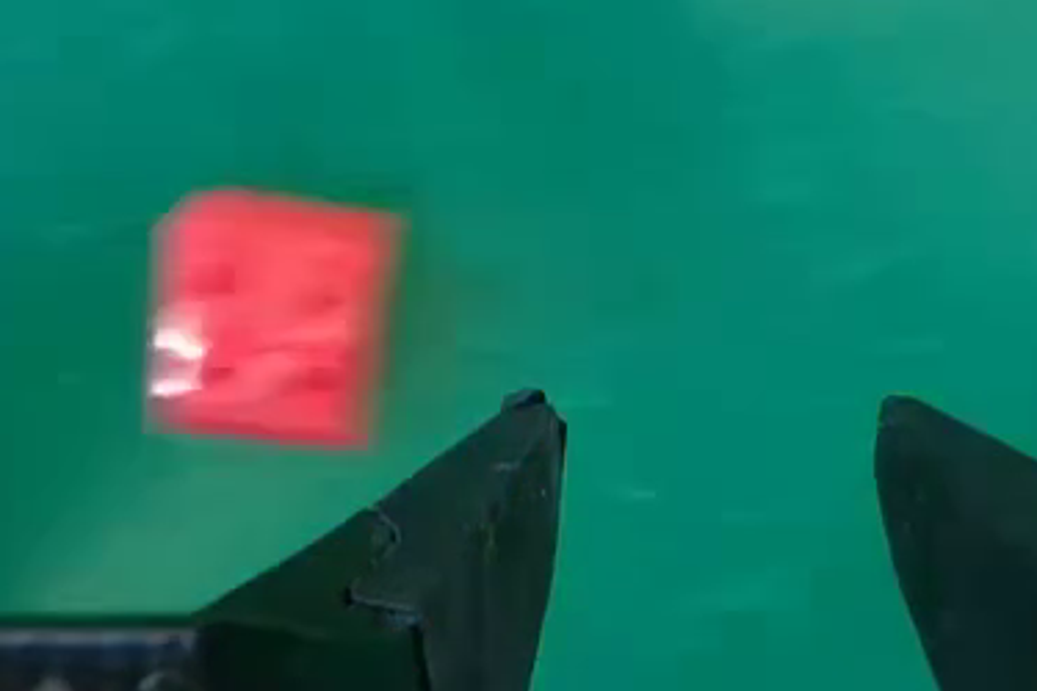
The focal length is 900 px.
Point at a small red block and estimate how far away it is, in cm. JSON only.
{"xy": [275, 313], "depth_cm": 16.3}
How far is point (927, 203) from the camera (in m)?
0.20
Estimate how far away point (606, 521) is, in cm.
21.4
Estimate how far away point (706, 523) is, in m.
0.22
